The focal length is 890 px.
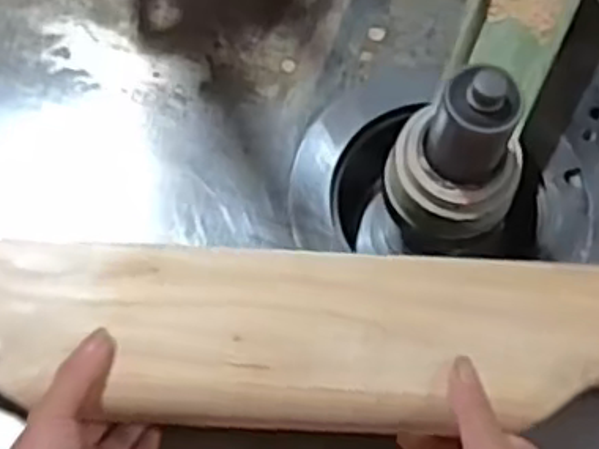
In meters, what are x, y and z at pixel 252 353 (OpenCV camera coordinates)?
(-0.026, 0.074, 0.513)

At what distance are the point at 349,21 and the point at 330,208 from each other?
157 mm

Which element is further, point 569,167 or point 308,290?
point 569,167

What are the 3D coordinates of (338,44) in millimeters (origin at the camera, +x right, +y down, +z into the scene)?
(30, -139, 679)

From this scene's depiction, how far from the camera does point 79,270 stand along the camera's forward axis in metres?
0.519

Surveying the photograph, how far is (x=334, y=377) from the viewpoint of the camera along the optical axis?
1.668 ft

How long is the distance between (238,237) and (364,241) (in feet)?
0.395

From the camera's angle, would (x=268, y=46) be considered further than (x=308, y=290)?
Yes

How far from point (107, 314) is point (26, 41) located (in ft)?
0.876

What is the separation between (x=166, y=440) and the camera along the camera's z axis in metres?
0.556

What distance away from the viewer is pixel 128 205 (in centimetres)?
62.9

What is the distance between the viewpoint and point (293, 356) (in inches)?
20.14

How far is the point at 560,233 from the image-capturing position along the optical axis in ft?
2.045

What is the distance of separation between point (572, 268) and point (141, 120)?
325 millimetres

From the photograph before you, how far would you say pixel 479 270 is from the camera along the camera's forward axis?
0.521 m

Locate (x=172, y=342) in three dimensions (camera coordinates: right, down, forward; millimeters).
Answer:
(-71, 67, 510)

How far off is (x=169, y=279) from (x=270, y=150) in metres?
0.161

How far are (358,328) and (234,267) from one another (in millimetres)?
81

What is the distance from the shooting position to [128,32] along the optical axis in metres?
0.681

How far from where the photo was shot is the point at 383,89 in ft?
2.185
